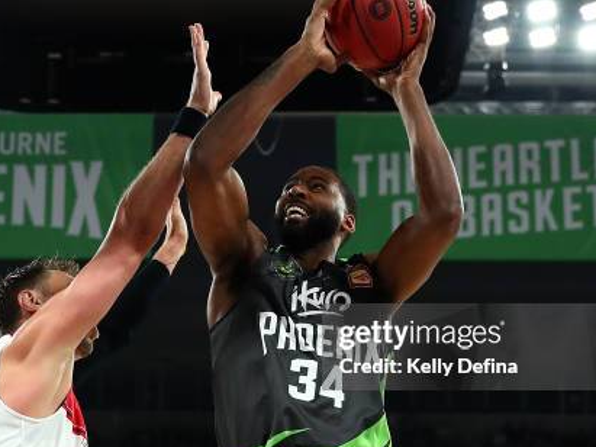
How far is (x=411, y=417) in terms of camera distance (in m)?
17.0

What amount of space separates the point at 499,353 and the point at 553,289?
3.31ft

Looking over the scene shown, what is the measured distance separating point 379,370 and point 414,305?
30.1 feet

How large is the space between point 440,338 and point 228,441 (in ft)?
28.2

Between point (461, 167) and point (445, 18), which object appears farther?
point (461, 167)

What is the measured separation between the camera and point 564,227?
1096 centimetres

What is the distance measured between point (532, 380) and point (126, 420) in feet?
21.4

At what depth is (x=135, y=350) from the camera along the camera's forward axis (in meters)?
15.3

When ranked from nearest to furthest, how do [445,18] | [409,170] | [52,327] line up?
[52,327] → [445,18] → [409,170]

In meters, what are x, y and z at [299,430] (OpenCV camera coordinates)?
(0.00, 0.63, 3.29)

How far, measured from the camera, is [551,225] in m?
11.0

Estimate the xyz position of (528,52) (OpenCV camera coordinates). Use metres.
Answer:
(2.81, -2.08, 13.35)

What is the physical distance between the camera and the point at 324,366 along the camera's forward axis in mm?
3454

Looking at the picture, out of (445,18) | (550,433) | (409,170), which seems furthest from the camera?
(550,433)

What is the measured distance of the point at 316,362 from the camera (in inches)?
136

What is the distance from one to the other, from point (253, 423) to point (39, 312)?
744 millimetres

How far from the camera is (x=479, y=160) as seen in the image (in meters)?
10.7

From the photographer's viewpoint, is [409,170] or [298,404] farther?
[409,170]

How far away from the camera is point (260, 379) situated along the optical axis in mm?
3375

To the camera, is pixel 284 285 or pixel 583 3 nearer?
pixel 284 285

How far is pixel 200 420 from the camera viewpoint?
16985 millimetres

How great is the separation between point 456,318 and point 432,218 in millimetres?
9955

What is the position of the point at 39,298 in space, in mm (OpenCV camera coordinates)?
(-881, 255, 3626)
